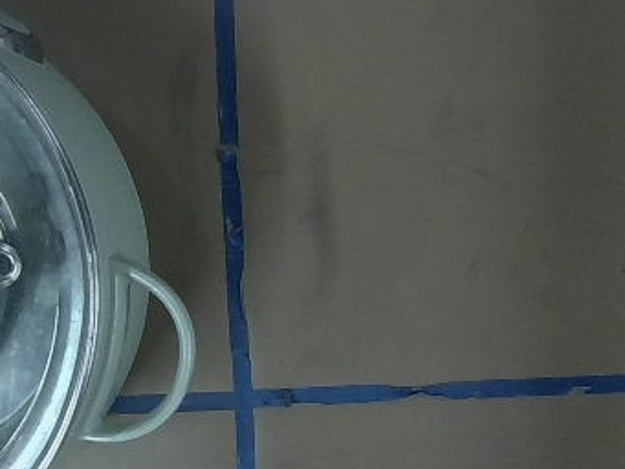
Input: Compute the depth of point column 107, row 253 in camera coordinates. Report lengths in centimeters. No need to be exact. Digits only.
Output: 32
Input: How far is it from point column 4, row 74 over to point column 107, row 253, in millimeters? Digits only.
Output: 76
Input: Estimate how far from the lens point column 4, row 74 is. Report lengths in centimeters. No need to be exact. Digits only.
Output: 31
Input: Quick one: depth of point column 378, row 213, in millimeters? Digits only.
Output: 444
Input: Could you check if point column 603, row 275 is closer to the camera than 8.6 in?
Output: No.
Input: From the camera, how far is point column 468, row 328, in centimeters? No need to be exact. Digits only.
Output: 45
